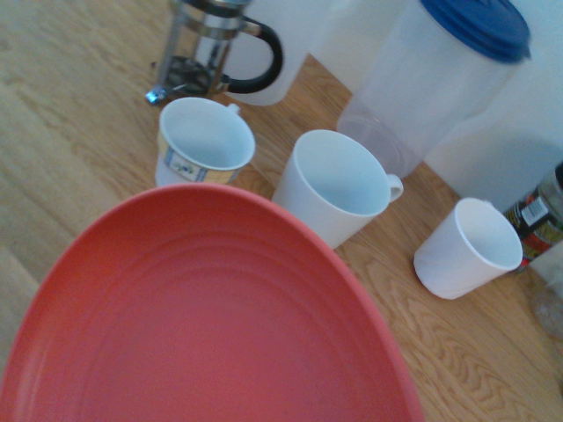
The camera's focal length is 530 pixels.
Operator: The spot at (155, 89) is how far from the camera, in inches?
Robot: 21.8 inches
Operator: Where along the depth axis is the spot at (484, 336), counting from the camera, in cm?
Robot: 56.3 centimeters
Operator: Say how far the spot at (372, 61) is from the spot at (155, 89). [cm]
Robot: 30.3 centimeters
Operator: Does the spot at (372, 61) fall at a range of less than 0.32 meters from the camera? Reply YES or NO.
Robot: NO
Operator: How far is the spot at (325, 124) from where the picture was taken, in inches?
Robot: 25.9 inches
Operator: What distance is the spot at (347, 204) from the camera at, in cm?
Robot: 53.5 centimeters
